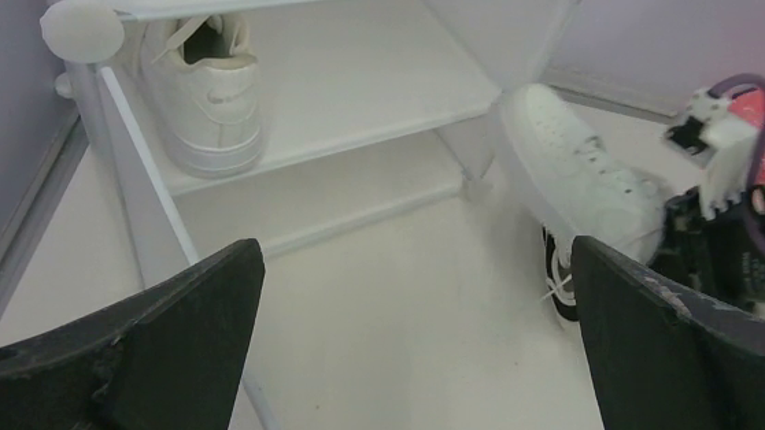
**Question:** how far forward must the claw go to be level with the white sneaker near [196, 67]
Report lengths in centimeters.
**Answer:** About 21.4 centimeters, forward only.

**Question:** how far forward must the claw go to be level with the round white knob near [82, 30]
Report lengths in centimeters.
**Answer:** About 14.9 centimeters, forward only.

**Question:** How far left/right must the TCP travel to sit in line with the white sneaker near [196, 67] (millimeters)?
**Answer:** 151 millimeters left, approximately.

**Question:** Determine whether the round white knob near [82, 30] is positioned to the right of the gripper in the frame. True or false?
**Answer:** False.

